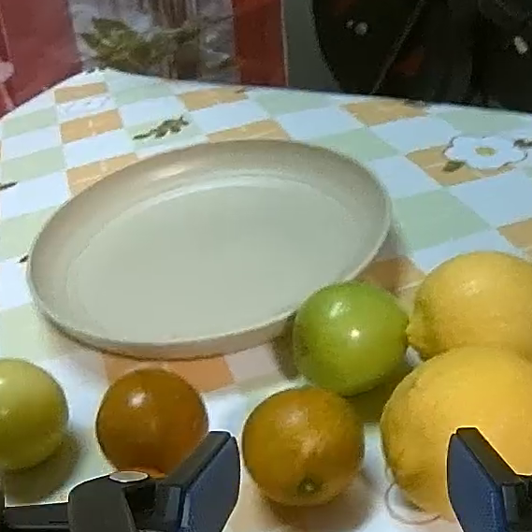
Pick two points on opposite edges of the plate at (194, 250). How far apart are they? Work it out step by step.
Real size ≈ 19.3 cm
Edge pixels: (31, 287), (391, 211)
Size in the image = √((391 - 31)² + (287 - 211)²) = 368 px
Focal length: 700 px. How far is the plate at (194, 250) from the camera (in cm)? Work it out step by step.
Depth = focal length × real size / size in the image = 700 × 19.3 / 368 = 36.7 cm
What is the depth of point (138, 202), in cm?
42.4
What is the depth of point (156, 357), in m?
0.30
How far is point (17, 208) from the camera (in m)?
0.46
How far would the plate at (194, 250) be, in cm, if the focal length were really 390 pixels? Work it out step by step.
Depth = focal length × real size / size in the image = 390 × 19.3 / 368 = 20.5 cm
